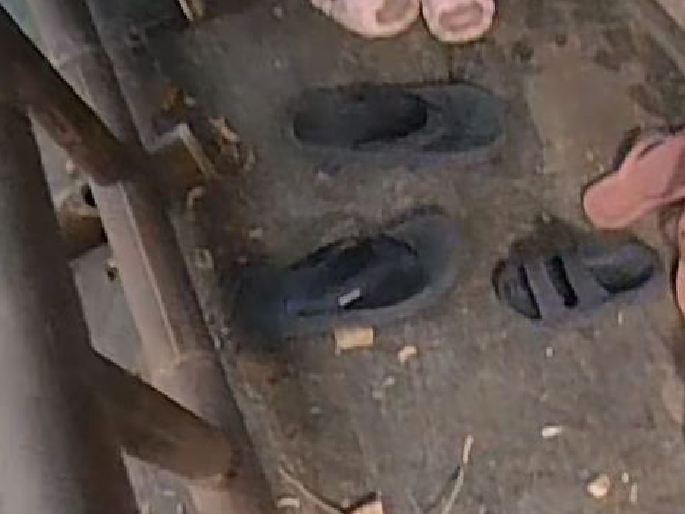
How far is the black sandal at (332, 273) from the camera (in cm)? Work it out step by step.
Opposite edges: (236, 320), (459, 247)
Real size ≈ 29.4 cm
Size in the image = √((459 − 236)² + (320 − 247)²) = 235 px
Focal length ≈ 920 px
Depth = focal length × real size / size in the image = 920 × 29.4 / 235 = 115.1 cm
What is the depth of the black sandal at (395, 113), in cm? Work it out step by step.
Opposite edges: (289, 117), (503, 117)
Real size ≈ 28.6 cm
Size in the image = 503 − 289 = 214 px
Depth = focal length × real size / size in the image = 920 × 28.6 / 214 = 123.0 cm
